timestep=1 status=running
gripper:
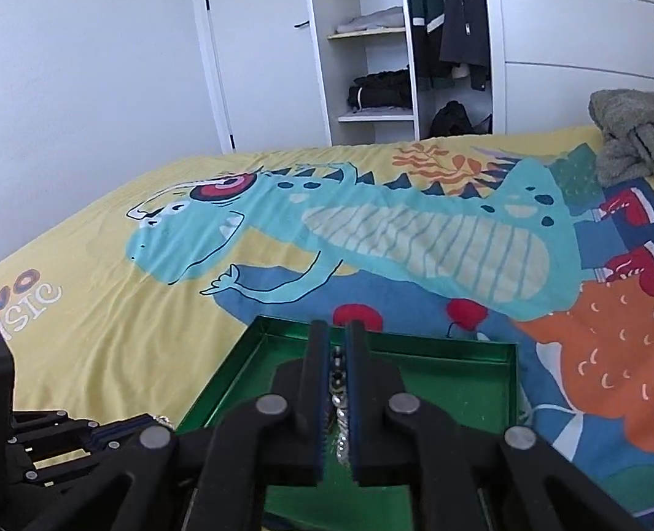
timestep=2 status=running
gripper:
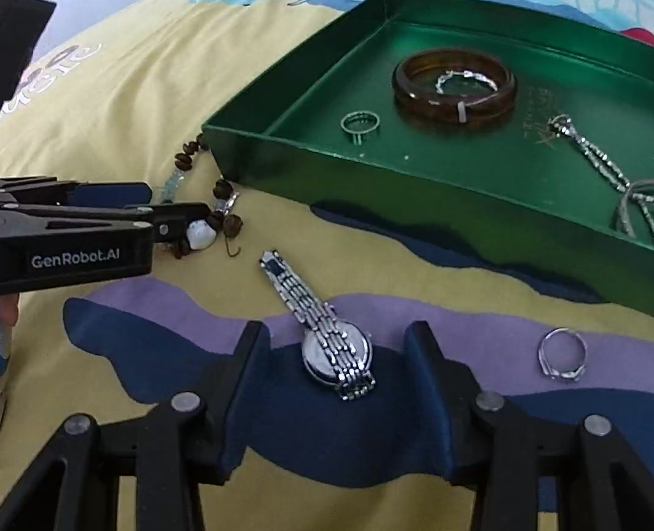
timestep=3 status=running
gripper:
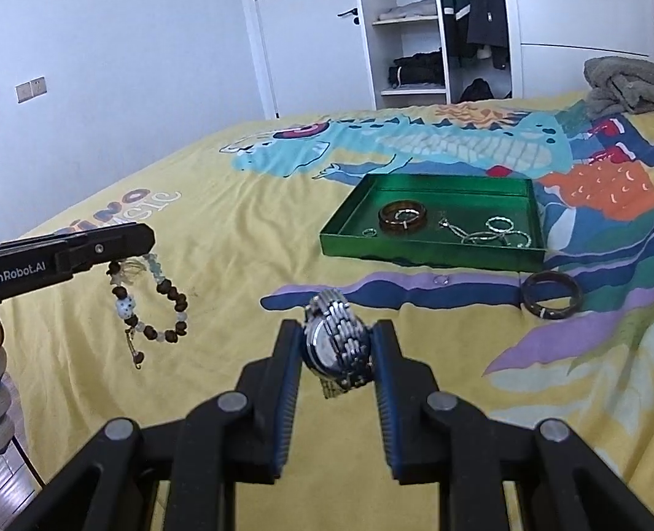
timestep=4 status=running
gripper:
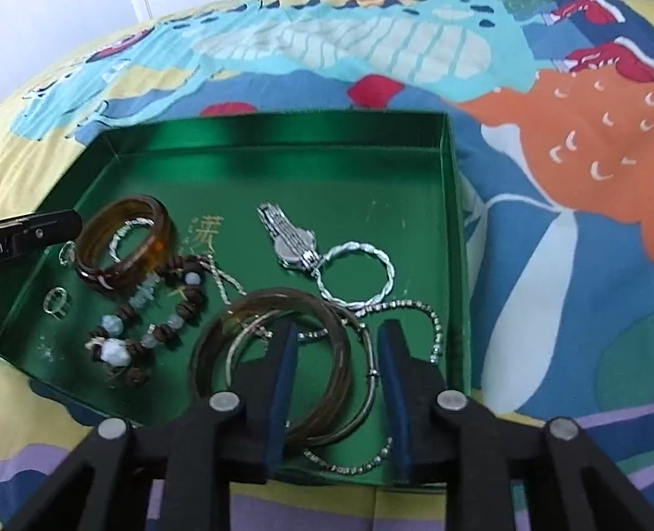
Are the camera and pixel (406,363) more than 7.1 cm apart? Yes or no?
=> Yes
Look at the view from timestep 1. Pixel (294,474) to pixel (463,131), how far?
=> 168.3 cm
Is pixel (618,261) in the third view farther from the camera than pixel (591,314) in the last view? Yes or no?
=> Yes
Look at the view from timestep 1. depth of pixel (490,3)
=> 100.3 cm
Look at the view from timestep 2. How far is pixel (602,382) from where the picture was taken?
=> 10.0 cm
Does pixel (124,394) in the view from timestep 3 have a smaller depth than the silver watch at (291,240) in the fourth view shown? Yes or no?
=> No
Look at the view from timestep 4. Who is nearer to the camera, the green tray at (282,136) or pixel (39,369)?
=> Pixel (39,369)
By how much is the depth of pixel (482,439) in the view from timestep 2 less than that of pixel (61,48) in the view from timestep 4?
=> 136.4 cm
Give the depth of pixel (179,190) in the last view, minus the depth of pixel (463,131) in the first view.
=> -124.7 cm
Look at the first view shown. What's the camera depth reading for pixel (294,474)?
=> 7.0 cm
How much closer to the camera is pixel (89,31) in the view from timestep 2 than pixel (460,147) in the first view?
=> 38.7 cm
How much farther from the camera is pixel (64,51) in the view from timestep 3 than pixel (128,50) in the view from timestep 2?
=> 94.8 cm
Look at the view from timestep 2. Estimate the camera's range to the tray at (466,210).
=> 12.3 cm
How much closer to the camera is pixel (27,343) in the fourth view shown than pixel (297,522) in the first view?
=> 6.4 cm
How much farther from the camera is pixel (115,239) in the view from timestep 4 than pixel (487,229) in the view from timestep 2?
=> 10.9 cm
